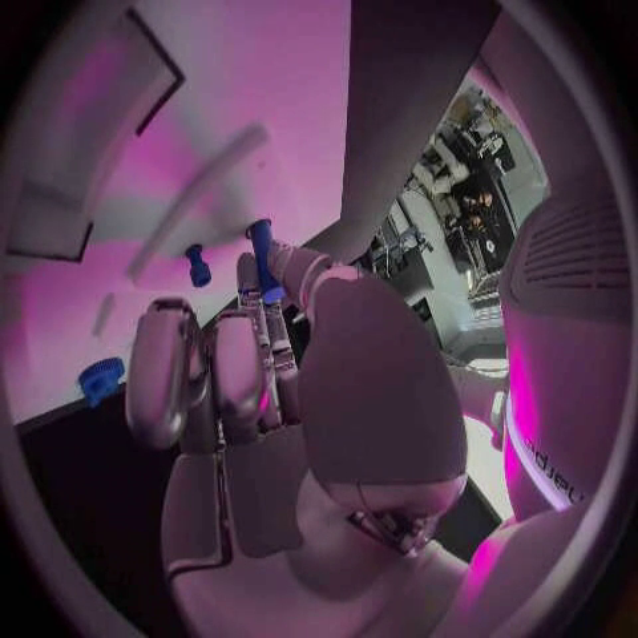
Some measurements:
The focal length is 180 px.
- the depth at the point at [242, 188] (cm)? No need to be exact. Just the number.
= 9
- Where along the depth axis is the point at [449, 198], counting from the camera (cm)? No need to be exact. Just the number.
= 183
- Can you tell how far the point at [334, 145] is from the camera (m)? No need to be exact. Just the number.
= 0.10
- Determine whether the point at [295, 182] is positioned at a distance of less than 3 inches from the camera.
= No
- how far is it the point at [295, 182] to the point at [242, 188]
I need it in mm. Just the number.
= 43
